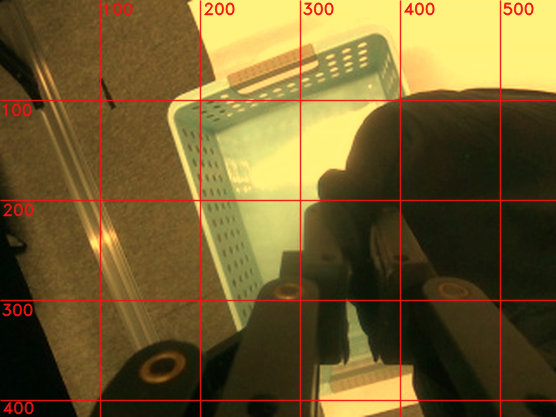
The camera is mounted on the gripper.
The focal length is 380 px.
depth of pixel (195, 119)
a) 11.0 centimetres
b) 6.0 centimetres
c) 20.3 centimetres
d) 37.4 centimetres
d

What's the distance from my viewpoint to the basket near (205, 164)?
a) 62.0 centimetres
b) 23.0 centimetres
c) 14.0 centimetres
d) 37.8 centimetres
d

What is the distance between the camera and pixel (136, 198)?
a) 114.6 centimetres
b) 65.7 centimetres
a

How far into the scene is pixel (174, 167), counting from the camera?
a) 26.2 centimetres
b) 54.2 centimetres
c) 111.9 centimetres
c

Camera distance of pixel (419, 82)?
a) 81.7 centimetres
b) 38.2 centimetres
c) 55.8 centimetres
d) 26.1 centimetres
b

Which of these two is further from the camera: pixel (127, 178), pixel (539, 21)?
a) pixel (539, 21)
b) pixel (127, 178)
b

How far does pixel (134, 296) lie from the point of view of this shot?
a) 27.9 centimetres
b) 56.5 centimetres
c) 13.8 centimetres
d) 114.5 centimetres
d

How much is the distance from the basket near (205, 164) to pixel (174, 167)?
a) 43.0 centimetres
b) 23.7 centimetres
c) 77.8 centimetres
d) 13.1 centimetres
c

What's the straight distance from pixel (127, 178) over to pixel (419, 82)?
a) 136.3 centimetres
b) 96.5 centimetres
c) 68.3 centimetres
b

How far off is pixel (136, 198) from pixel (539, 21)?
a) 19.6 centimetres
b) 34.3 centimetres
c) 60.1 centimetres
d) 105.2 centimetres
d

